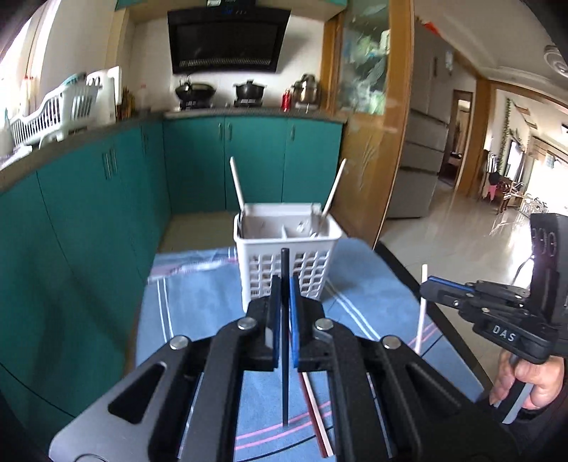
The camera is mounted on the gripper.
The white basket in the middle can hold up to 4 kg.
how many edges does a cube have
12
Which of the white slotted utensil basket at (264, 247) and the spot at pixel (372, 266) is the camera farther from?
the spot at pixel (372, 266)
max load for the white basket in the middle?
4 kg
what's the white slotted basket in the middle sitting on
a blue striped cloth
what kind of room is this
a kitchen
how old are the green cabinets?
can't tell from the photo
